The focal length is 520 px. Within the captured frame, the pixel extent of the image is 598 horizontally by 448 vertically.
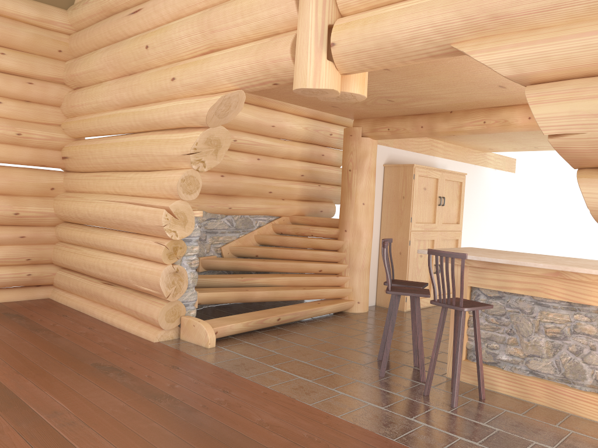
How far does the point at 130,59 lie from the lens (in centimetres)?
644

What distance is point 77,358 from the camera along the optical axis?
202 inches

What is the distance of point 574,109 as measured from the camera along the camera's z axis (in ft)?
9.23

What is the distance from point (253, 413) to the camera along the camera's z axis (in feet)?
13.2

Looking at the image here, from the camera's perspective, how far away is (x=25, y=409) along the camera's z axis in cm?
388

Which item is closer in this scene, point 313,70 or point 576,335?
point 313,70

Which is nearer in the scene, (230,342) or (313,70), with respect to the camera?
(313,70)

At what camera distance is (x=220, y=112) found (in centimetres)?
533

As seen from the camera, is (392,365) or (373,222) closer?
(392,365)

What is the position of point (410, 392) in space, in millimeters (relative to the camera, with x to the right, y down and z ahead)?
(1008, 1532, 4693)

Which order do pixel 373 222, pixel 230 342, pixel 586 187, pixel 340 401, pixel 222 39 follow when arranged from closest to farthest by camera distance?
pixel 586 187, pixel 340 401, pixel 222 39, pixel 230 342, pixel 373 222

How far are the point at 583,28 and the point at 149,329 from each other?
5.13 m

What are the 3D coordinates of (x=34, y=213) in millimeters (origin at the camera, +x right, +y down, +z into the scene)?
(-3905, -151, 7636)

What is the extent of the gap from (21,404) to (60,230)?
4329mm

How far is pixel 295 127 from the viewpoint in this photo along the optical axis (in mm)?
8770

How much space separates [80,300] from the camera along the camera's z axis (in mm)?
7291

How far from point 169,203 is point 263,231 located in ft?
9.61

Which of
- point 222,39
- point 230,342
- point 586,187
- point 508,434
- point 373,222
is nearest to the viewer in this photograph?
point 586,187

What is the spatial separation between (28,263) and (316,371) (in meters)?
5.06

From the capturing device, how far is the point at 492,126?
21.9ft

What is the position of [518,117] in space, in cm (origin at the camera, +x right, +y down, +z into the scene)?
(271, -131, 638)

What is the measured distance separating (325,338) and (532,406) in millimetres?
2583

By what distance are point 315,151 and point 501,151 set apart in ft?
14.8
